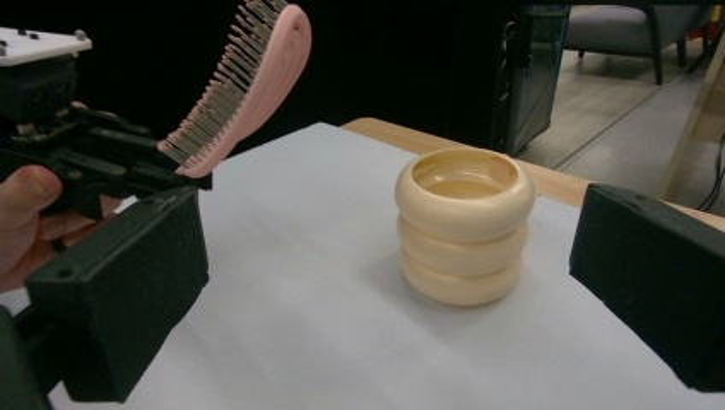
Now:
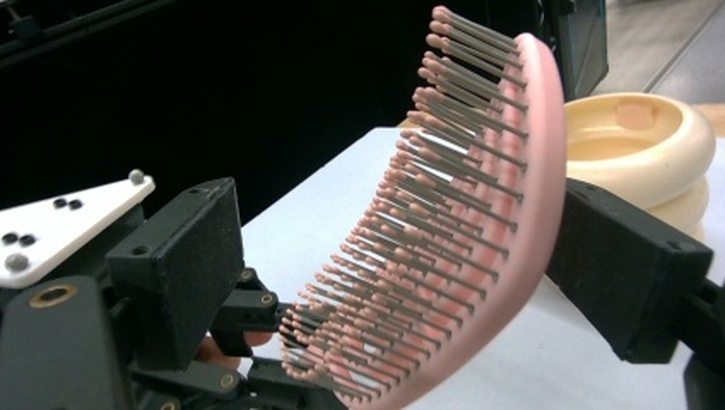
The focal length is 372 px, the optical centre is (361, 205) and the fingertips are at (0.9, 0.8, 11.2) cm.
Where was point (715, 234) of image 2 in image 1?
[532, 274]
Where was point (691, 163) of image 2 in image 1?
[510, 214]
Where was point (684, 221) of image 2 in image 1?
[500, 257]
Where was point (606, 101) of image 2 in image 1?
[484, 155]
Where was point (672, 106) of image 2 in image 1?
[516, 170]
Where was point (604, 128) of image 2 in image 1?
[479, 175]
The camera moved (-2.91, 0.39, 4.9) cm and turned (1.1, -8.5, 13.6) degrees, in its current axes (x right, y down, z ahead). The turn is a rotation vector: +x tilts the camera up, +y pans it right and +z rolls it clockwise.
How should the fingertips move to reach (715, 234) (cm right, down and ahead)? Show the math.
In image 1: (532, 274)
Lens distortion: small
With the camera's turn undone = (532, 274) rotated by (-1.1, 8.5, -13.6) degrees = (618, 235)
Parallax in x = 618 - 715 = -97 px
Pixels from centre = 618 - 361 = 257 px
Depth = (focal length × move right - pixels from centre × move ahead) / parallax = (372 × (-2.91) - 257 × 4.9) / (-97) = (-1082.52 - 1259.3) / (-97) = -2341.82 / (-97) = 24.1 cm
Right of the camera ≈ 23.1 cm
Down from the camera ≈ 1.9 cm
From the fingertips = (right, down, depth) - fingertips = (23.1, 1.9, 24.1) - (0.9, 0.8, 11.2) = (22.2, 1.1, 12.9) cm
Would closing now pinch that exact spot? no
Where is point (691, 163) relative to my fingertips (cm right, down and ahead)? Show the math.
In image 1: (510, 214)
Lens distortion: small
With the camera's turn undone = (510, 214) rotated by (-1.1, 8.5, -13.6) degrees = (577, 177)
Parallax in x = 577 - 691 = -114 px
Pixels from centre = 577 - 361 = 216 px
Depth = (focal length × move right - pixels from centre × move ahead) / parallax = (372 × (-2.91) - 216 × 4.9) / (-114) = (-1082.52 - 1058.4) / (-114) = -2140.92 / (-114) = 18.8 cm
Right of the camera ≈ 16.9 cm
Down from the camera ≈ -2.2 cm
From the fingertips = (right, down, depth) - fingertips = (16.9, -2.2, 18.8) - (0.9, 0.8, 11.2) = (16.0, -3.0, 7.6) cm
Would closing now pinch that exact spot? no
